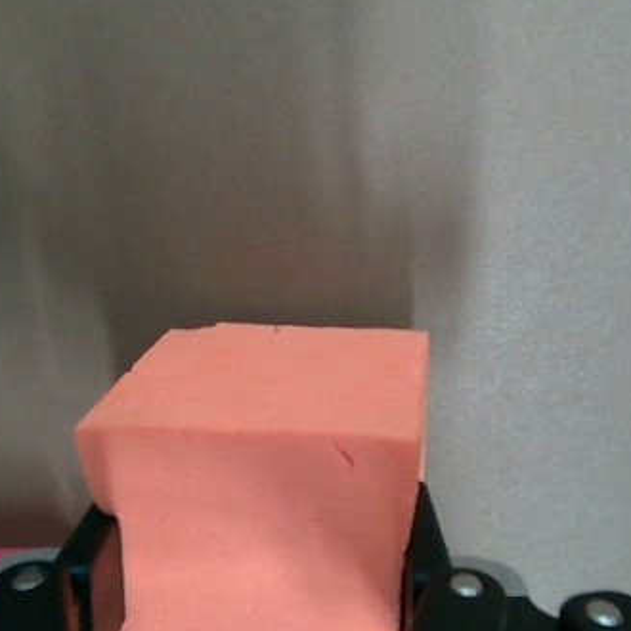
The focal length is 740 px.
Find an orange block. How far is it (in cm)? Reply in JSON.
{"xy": [255, 452], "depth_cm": 12.8}
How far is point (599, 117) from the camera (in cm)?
17.1
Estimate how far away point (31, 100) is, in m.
0.18
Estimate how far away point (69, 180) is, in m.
0.18
